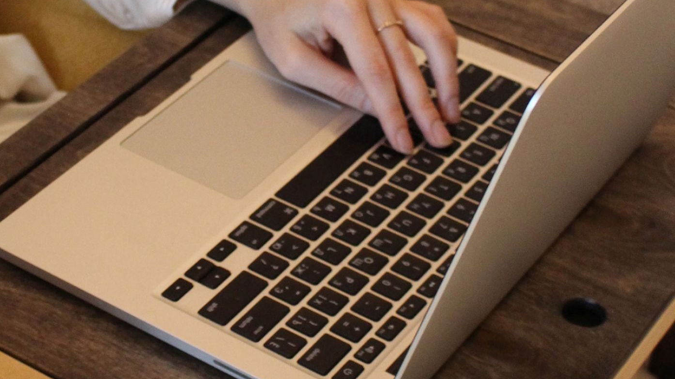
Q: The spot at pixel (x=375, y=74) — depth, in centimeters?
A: 110.6
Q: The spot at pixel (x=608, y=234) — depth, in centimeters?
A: 108.1
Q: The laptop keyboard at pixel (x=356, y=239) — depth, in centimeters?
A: 102.8
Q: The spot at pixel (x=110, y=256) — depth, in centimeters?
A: 100.3
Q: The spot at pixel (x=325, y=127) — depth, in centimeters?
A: 111.5
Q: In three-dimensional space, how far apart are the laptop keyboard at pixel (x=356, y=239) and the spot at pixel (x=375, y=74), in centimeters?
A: 13.6
